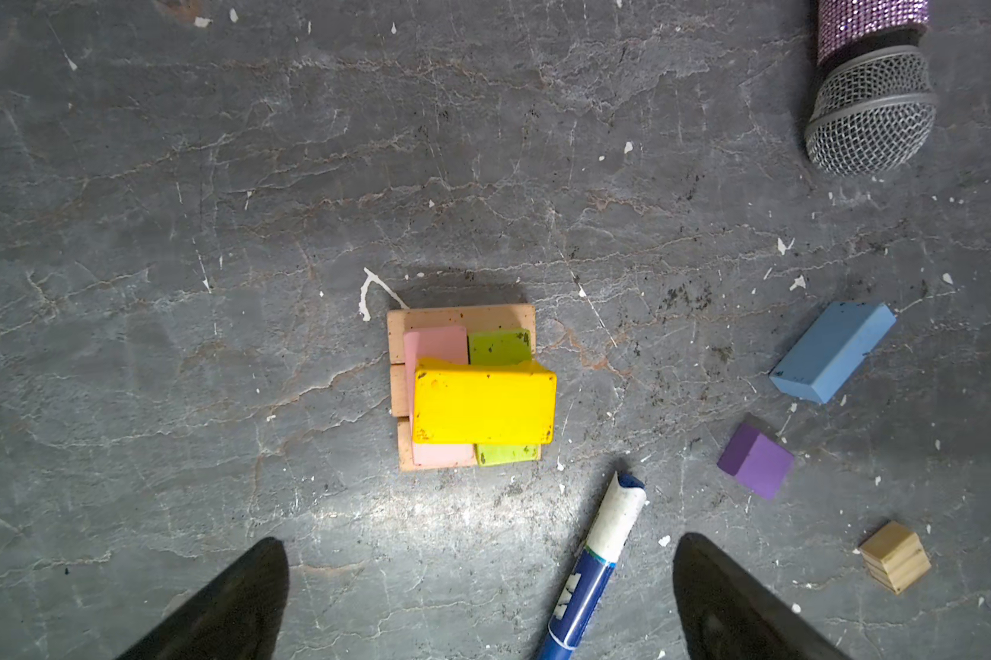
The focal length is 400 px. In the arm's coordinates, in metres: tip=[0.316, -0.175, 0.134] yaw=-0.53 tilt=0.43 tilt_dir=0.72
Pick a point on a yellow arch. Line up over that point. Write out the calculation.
Yellow arch: at (483, 403)
Going straight down, the gripper lands at: (449, 438)
Error right in the image ≈ 0.012 m
Error up in the image ≈ 0.022 m
Image right, in the arm's axes = (cos(yaw), sin(yaw)) = (cos(-0.53), sin(-0.53)) = (0.863, -0.506)
Image up, in the arm's axes = (-sin(yaw), cos(yaw)) = (0.506, 0.863)
Move = error right × image right + error up × image up = 0.012 × (0.863, -0.506) + 0.022 × (0.506, 0.863) = (0.021, 0.013) m
Target = tip + move = (0.316, -0.175) + (0.021, 0.013) = (0.337, -0.162) m
Length of the move = √(0.021² + 0.013²) = 0.025 m
Already lined up (within 0.02 m)? 0.025 ≥ 0.02, so no
